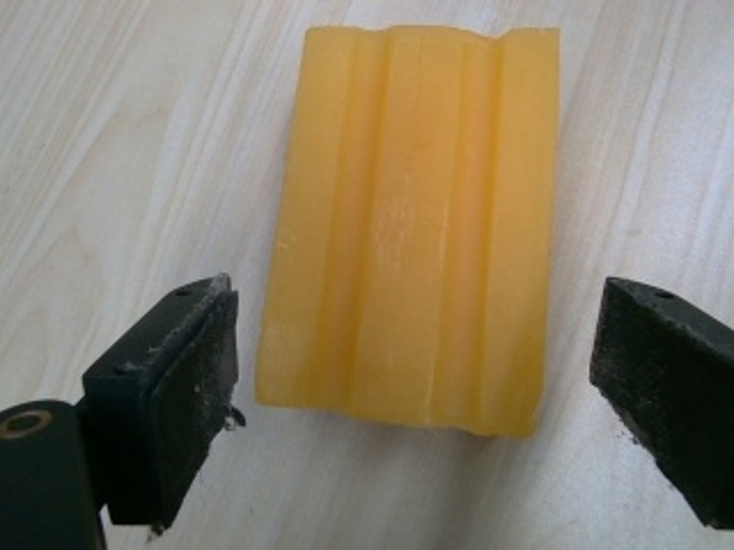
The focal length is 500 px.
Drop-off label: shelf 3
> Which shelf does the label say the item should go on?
Shelf 3
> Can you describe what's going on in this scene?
A yellow-orange block with grooves running along it rests on a pale wood-grain surface. Two dark, worn gripper fingers are on either side of it, and they aren't touching it.
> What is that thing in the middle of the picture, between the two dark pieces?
A yellow-orange grooved block
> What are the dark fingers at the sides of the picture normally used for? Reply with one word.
Gripping
> Please identify which of the ridged yellow-orange rubbery block @ (414, 218) and pixel (668, 376) is nearest the camera.
pixel (668, 376)
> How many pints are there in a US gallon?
There are 8 pints in a US gallon.
